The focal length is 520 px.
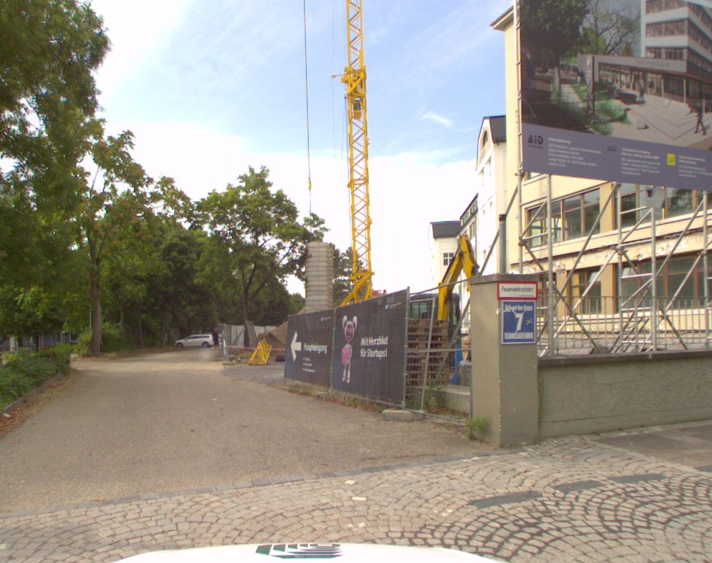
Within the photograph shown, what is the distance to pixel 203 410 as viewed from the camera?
965cm

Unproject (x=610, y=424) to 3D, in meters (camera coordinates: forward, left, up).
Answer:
(6.97, -3.21, -1.85)

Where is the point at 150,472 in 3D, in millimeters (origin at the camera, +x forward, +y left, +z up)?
(5113, 2212, -2002)

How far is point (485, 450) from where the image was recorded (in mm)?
6104

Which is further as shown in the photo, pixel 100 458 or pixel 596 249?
pixel 596 249

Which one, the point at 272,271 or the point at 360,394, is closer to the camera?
the point at 360,394

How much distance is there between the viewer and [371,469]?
537 cm

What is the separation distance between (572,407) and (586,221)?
86.7 ft

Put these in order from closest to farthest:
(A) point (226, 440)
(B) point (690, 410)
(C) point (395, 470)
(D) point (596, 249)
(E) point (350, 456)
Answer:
(C) point (395, 470), (E) point (350, 456), (A) point (226, 440), (B) point (690, 410), (D) point (596, 249)

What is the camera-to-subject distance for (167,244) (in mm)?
40259

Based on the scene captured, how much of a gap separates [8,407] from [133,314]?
134ft

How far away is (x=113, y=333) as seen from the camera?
109 ft

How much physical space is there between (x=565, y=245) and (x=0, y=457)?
101ft

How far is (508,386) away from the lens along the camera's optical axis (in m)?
6.18

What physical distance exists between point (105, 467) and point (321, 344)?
23.4 feet

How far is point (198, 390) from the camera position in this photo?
1351 cm

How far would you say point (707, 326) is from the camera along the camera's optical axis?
9649 millimetres

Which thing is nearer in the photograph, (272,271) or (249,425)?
(249,425)

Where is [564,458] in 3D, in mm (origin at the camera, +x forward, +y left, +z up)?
(5866, -2252, -1945)

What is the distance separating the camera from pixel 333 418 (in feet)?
27.9

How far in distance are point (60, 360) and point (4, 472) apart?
12.9 m

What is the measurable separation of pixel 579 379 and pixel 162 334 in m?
50.9

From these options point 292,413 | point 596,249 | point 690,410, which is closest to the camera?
point 690,410
